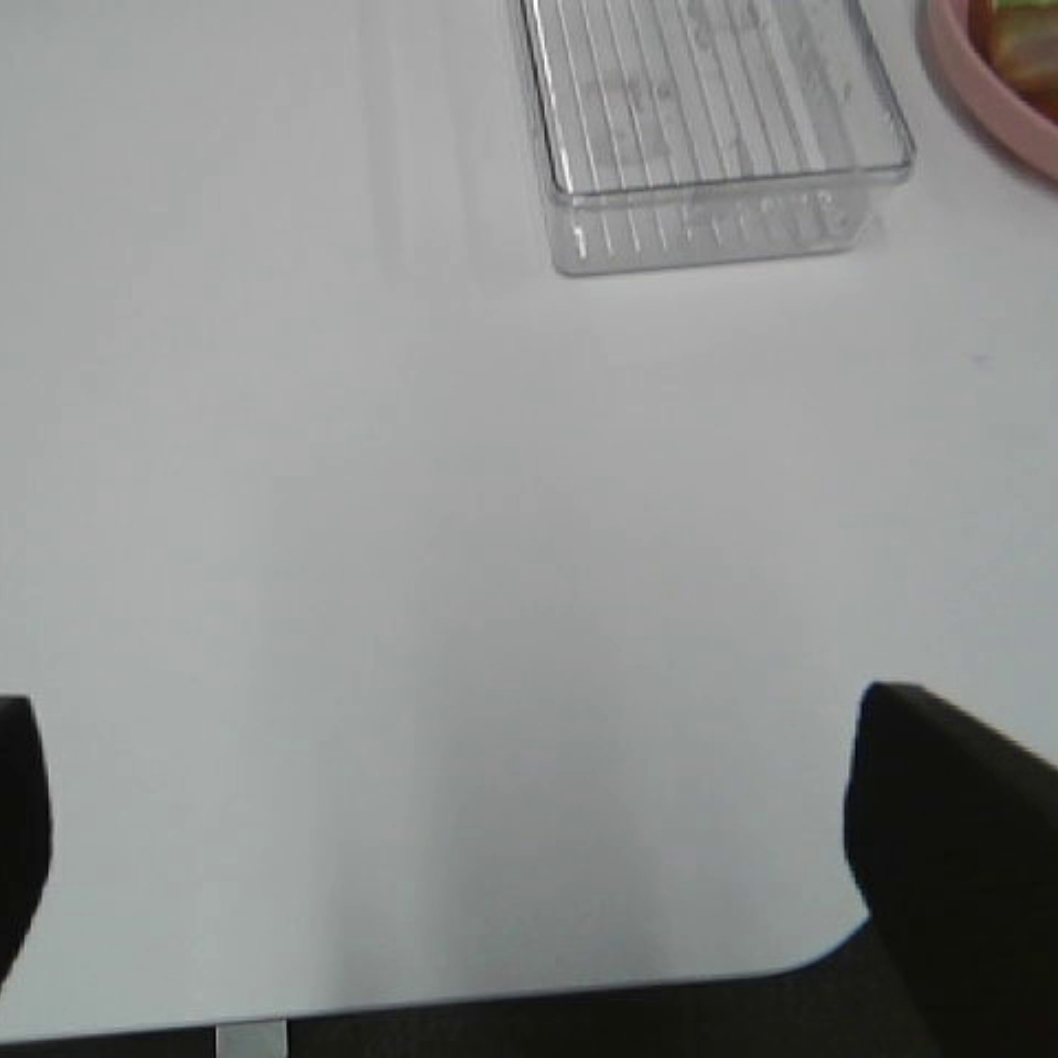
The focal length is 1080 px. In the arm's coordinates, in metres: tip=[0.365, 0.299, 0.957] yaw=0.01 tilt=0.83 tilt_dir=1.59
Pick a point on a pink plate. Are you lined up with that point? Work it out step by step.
Pink plate: at (1039, 142)
Where the gripper would land if it went straight down: (433, 931)
Error right in the image ≈ 0.238 m
Error up in the image ≈ 0.291 m
Image right, in the arm's axes = (cos(yaw), sin(yaw)) = (cos(0.01), sin(0.01)) = (1.000, 0.010)
Image up, in the arm's axes = (-sin(yaw), cos(yaw)) = (-0.010, 1.000)
Move = error right × image right + error up × image up = 0.238 × (1.000, 0.010) + 0.291 × (-0.010, 1.000) = (0.235, 0.293) m
Goal = tip + move = (0.365, 0.299) + (0.235, 0.293) = (0.600, 0.592) m
Length of the move = √(0.235² + 0.293²) = 0.376 m
Lined up (within 0.02 m)? 0.376 ≥ 0.02, so no
